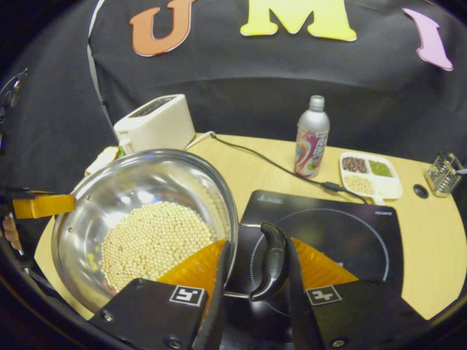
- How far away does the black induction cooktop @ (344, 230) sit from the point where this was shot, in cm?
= 24
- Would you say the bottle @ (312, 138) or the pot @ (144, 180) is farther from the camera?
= bottle
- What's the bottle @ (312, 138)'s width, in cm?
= 6
